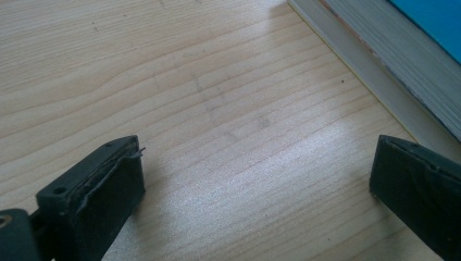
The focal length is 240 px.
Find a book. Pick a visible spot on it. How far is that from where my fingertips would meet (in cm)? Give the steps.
Where the fingertips would meet: at (250, 146), depth ≈ 11.4 cm
Book: at (406, 69), depth ≈ 9.5 cm
Forward = object depth − fingertip depth = 9.5 − 11.4 = -1.9 cm
Right of the fingertips ≈ 6.1 cm
Down from the fingertips ≈ -3.2 cm
Total distance = √(forward² + right² + down²) = √((-1.9)² + 6.1² + (-3.2)²) = 7.1 cm
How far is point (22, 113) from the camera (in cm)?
11.4
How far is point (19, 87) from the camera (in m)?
0.120
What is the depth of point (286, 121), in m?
0.111
